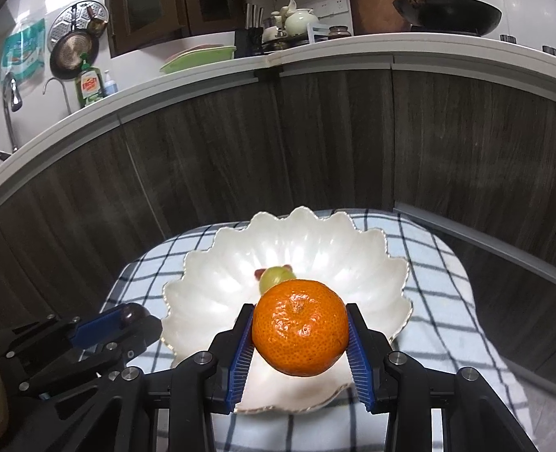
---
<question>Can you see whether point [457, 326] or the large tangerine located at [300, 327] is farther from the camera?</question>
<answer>Point [457, 326].</answer>
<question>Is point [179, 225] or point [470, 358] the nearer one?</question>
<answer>Point [470, 358].</answer>
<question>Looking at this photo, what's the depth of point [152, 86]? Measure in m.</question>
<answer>0.456 m.</answer>
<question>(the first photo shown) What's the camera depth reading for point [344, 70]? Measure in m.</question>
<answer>0.476 m.</answer>
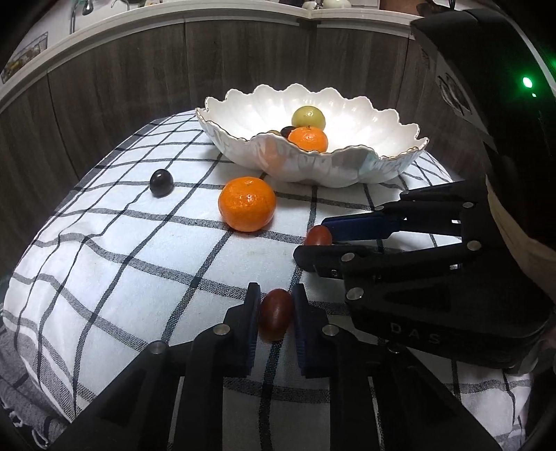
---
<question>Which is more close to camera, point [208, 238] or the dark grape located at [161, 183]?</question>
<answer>Point [208, 238].</answer>
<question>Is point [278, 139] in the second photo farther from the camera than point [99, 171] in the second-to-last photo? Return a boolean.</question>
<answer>False</answer>
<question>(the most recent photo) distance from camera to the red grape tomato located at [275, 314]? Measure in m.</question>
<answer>0.106 m.</answer>
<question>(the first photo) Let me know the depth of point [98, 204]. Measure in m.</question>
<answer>0.480 m.</answer>
